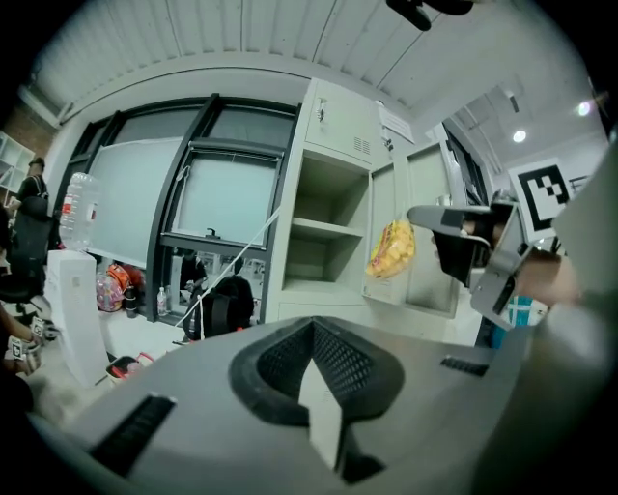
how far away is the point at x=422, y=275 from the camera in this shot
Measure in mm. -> Approximately 272 millimetres
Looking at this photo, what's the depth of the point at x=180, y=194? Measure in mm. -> Approximately 893 millimetres
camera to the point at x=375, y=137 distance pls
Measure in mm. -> Approximately 477 millimetres
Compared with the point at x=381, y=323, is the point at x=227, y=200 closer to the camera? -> Nope
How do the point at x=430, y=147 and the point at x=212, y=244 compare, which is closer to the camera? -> The point at x=430, y=147
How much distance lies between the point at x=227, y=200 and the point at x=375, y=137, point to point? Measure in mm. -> Approximately 1055 millimetres
